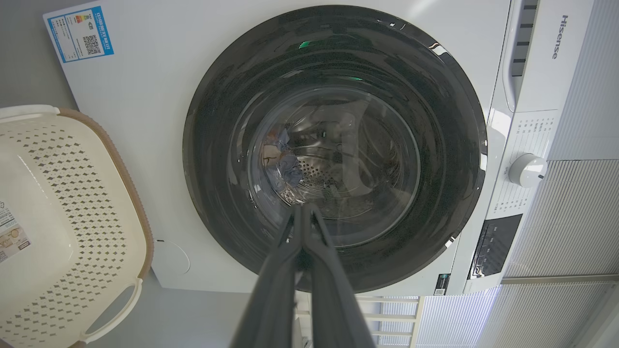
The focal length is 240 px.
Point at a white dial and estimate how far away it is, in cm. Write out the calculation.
Pixel: (527, 169)
Endpoints: (520, 185), (533, 154)
Apparent size = sqrt((533 - 520)^2 + (185 - 154)^2) = 34 px
Physical size ≈ 5.0 cm
Depth = focal length * physical size / apparent size = 240 * 5.0 / 34 = 35.3 cm
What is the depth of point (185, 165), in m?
0.365
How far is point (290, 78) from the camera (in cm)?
32.2
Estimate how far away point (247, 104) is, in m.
0.334
